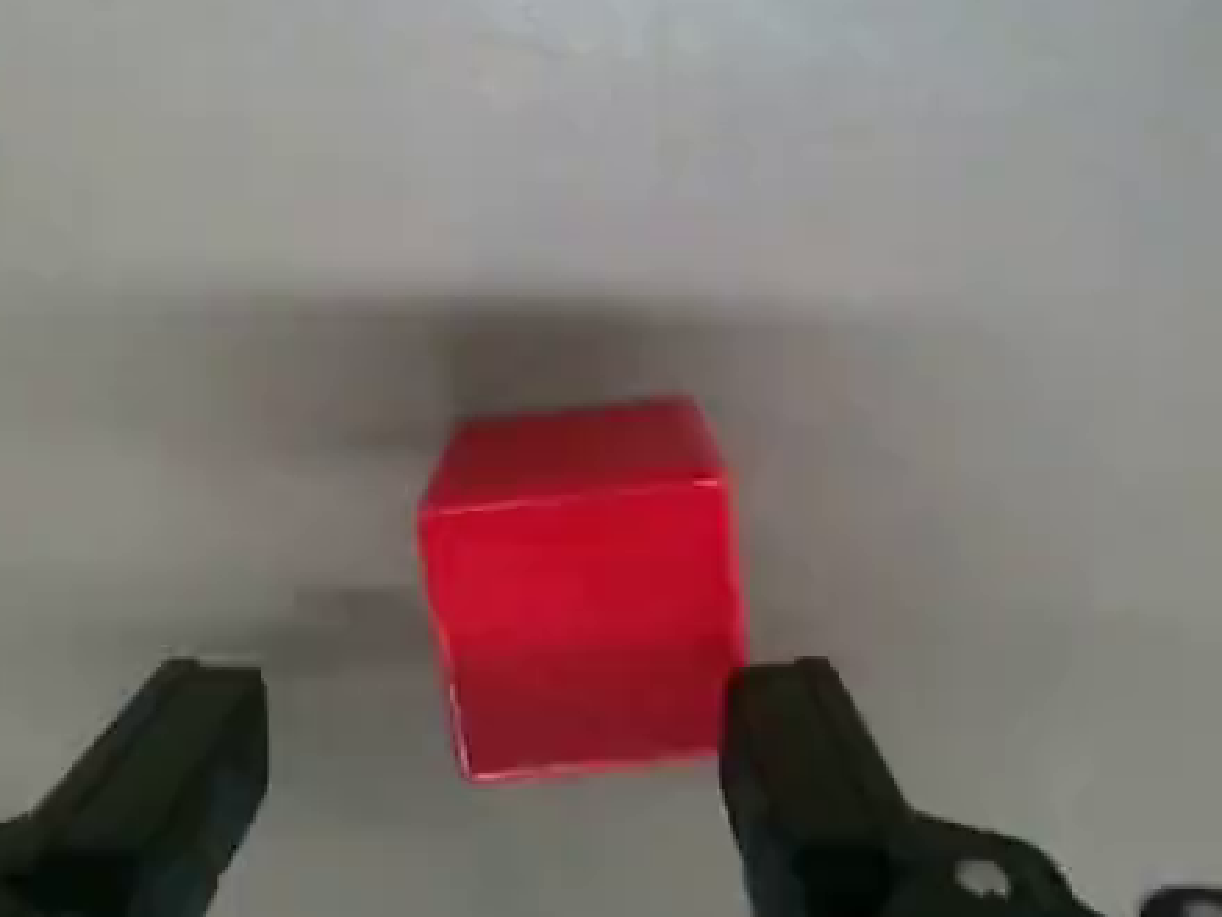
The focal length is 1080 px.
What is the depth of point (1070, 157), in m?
0.199
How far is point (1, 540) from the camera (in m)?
0.213
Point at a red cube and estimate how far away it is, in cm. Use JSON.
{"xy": [576, 529], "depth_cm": 15.7}
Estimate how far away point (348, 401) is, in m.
0.208
